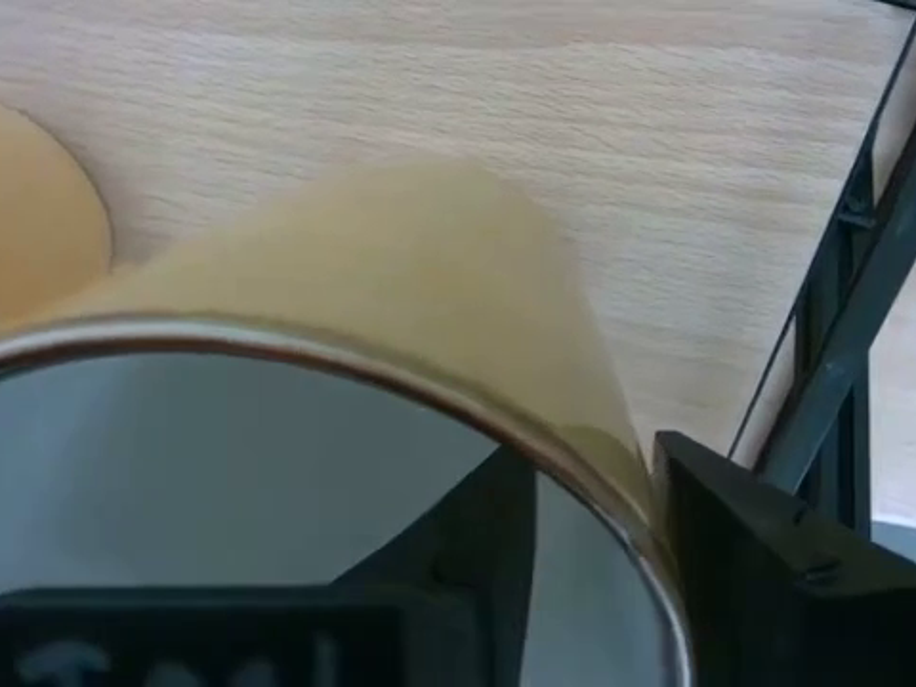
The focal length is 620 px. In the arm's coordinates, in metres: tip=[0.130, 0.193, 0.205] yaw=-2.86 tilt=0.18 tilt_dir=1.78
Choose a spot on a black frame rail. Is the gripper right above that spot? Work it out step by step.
Black frame rail: pixel (852, 298)
Going straight down, the gripper lands at: (575, 274)
Error right in the picture ~ 0.061 m
Error up in the picture ~ 0.009 m, after correcting for the viewing angle (in raw pixels, the point is below the landing spot)
Picture right, in the arm's axes = (cos(yaw), sin(yaw)) = (cos(-2.86), sin(-2.86)) = (-0.961, -0.278)
Picture up, in the arm's axes = (-sin(yaw), cos(yaw)) = (0.278, -0.961)
Move = error right * picture right + error up * picture up = 0.061 * (-0.961, -0.278) + 0.009 * (0.278, -0.961) = (-0.056, -0.026) m
New position = tip + move = (0.130, 0.193) + (-0.056, -0.026) = (0.074, 0.167) m
Length of the move = sqrt((-0.056)**2 + (-0.026)**2) = 0.062 m
Lined up (within 0.02 m)? 0.062 >= 0.02, so no
